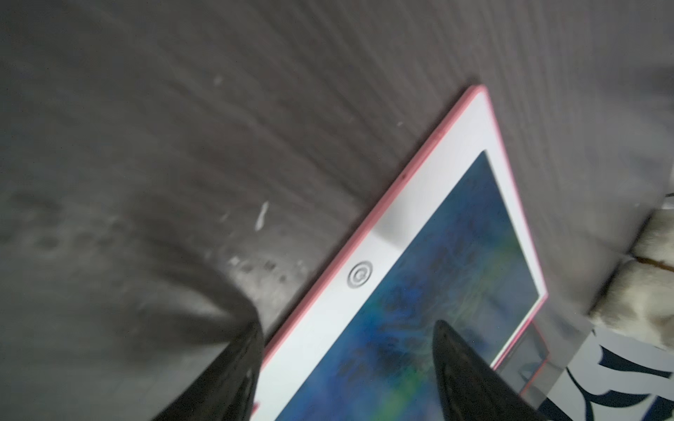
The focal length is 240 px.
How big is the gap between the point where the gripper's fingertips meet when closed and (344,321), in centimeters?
2.2

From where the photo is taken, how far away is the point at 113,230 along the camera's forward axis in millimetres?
62

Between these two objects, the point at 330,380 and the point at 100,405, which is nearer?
the point at 100,405

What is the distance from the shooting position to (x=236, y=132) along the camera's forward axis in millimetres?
68

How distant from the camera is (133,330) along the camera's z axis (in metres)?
0.07

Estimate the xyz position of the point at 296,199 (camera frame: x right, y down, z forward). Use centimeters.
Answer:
(-1.6, -0.2, 8.4)

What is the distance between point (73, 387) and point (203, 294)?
1.63 inches

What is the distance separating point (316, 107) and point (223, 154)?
0.03 metres

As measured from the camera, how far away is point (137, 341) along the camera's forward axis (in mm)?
75

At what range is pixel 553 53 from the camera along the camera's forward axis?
12.9cm

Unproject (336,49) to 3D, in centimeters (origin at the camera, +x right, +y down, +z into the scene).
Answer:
(-0.1, -4.6, 7.4)

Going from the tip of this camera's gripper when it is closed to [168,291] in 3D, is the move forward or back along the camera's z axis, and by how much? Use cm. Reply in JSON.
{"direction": "back", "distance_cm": 2.1}

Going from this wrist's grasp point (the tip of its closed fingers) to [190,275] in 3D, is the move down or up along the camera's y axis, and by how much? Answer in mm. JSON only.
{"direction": "up", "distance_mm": 29}

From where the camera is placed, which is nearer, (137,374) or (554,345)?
(137,374)

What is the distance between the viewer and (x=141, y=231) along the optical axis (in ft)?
0.21

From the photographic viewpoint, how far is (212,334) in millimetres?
87

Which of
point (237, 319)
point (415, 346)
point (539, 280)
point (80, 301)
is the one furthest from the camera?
point (539, 280)

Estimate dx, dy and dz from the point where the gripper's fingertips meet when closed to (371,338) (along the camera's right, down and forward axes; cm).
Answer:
(1.8, 2.0, 3.7)

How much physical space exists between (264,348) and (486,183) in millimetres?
140

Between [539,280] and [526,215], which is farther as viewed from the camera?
[539,280]

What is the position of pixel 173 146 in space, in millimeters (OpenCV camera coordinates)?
(-44, -14, 63)

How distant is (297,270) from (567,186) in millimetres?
239

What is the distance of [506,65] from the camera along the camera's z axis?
0.374ft

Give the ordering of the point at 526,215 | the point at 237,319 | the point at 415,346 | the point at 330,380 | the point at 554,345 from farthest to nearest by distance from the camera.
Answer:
the point at 554,345 > the point at 526,215 > the point at 415,346 > the point at 330,380 > the point at 237,319

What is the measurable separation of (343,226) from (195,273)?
55 mm

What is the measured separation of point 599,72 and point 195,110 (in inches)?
9.74

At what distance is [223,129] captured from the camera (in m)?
0.07
